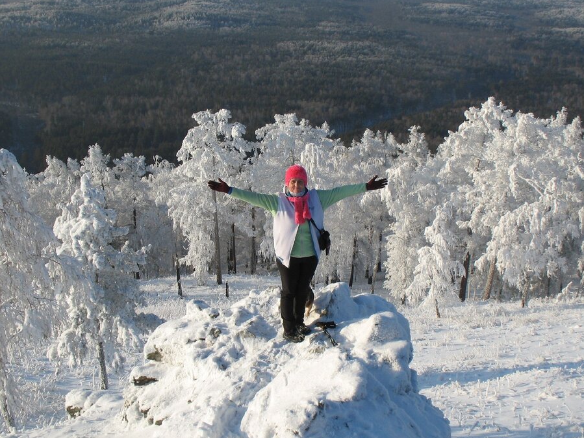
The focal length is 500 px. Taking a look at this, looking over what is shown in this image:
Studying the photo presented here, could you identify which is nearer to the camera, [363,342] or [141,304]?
[363,342]

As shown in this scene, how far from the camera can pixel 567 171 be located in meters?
20.7

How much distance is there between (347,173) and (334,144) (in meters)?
1.80

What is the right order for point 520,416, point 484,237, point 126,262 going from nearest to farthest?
1. point 520,416
2. point 126,262
3. point 484,237

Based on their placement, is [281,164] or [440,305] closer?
[440,305]

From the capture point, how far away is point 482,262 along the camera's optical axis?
869 inches

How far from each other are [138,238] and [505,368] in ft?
104

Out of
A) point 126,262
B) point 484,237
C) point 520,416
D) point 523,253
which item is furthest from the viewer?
point 484,237

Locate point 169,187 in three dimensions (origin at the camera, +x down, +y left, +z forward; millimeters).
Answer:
(-2117, 8177, 34047)

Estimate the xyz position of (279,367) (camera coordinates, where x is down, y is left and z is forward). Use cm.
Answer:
(188, 16, 635)

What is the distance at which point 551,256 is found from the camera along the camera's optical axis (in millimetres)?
19919

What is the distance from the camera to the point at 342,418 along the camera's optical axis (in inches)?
194

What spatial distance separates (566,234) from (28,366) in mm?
23851

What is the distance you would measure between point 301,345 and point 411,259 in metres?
19.2

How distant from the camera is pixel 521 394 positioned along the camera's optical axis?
9120mm

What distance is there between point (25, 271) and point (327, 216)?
1821 centimetres

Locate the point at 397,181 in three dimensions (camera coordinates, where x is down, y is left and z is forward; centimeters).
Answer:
(-189, -533, 2486)

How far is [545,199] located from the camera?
1920 centimetres

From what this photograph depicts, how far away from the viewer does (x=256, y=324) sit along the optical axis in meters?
7.39

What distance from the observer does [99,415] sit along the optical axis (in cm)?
764

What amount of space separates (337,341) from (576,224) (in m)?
22.6

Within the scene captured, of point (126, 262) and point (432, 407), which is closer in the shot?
point (432, 407)

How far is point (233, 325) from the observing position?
7704mm
